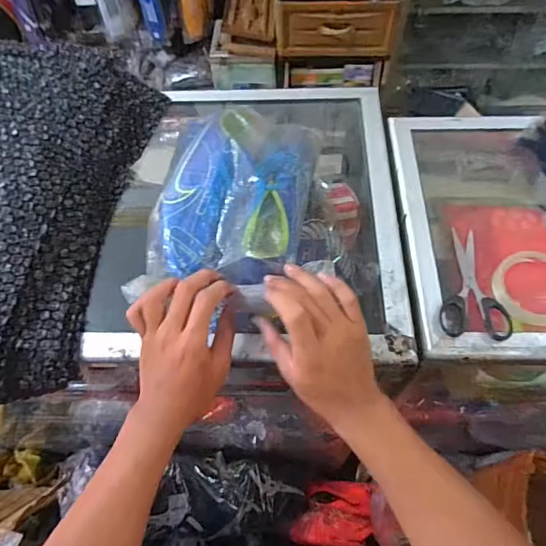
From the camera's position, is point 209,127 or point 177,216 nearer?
point 177,216

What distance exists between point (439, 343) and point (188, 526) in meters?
0.730

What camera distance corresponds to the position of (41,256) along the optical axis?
1.657 feet

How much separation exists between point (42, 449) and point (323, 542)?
2.439 feet

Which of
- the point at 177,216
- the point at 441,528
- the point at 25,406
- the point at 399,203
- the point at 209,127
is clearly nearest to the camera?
the point at 441,528

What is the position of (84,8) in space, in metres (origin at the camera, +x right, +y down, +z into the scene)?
(-0.770, -1.077, 1.809)

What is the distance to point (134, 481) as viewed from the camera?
1.287 feet

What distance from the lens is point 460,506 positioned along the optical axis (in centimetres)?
38.1

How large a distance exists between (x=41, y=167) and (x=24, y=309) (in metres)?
0.182

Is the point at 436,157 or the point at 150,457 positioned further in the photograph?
the point at 436,157

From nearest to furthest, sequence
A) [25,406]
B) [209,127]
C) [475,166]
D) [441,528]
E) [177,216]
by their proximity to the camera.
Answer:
[441,528]
[177,216]
[209,127]
[25,406]
[475,166]

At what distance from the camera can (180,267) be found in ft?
1.517

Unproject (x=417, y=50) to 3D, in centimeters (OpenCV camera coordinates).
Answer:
(55.2, -85.1, 169.2)

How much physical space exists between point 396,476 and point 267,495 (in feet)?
2.509

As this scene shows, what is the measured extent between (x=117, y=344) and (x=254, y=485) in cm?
72.7

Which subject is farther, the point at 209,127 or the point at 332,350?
the point at 209,127

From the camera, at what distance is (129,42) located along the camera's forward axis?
6.505 ft

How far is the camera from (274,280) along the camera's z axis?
1.427 feet

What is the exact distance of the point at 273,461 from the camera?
1126 millimetres

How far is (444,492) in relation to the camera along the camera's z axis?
1.277ft

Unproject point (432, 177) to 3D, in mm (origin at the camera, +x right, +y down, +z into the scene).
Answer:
(680, -405, 1893)

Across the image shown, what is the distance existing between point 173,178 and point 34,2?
5.474 feet

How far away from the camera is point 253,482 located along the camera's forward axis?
3.489 feet
